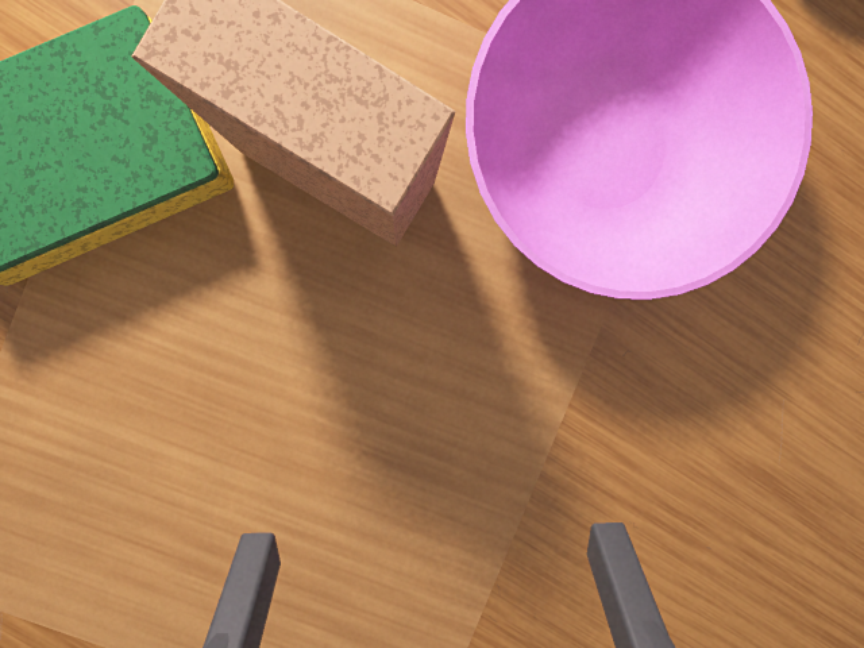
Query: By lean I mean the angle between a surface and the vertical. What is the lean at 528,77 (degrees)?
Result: Approx. 47°
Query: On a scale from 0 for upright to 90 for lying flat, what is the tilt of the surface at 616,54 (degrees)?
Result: Approx. 54°
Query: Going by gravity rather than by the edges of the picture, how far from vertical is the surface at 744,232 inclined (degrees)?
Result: Approx. 21°
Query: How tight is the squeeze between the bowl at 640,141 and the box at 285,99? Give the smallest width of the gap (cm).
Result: Approx. 1.1 cm
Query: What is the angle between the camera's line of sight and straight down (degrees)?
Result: Approx. 4°
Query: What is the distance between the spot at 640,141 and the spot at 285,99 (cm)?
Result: Approx. 17.8 cm
